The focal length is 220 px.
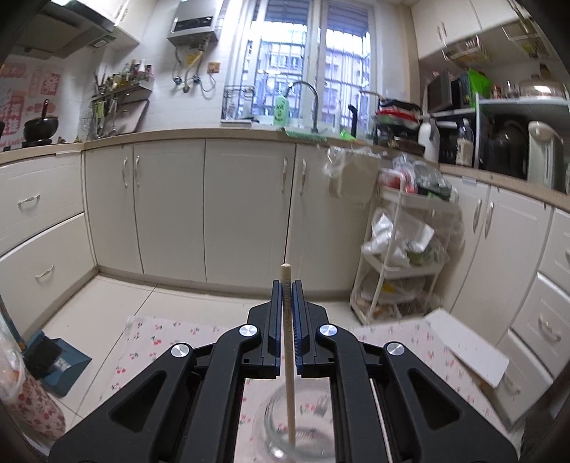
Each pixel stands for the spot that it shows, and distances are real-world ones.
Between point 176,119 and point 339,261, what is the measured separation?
1.298 m

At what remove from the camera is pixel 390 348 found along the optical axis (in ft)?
0.210

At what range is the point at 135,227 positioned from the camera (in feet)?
2.866

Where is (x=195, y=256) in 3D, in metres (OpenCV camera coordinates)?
(-0.397, 0.113, 0.936)

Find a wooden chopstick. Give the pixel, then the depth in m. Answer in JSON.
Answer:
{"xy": [290, 378], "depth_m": 0.112}

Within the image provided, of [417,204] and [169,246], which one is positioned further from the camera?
[169,246]

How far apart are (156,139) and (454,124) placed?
4.921ft

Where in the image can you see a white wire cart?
(402, 250)

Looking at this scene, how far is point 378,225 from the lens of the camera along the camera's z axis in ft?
2.570

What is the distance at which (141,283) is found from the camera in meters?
0.989

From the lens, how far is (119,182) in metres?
0.799

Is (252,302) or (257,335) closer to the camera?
(257,335)

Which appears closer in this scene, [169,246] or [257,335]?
[257,335]

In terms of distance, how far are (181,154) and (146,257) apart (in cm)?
53.4

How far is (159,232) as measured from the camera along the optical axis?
889 millimetres

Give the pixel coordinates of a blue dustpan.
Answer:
[74, 370]

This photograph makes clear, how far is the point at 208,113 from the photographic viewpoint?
3.936 feet

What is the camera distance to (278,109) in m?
1.235

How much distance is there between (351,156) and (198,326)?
69.8 centimetres

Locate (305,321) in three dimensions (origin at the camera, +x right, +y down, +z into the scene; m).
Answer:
(0.010, 0.038, 0.087)
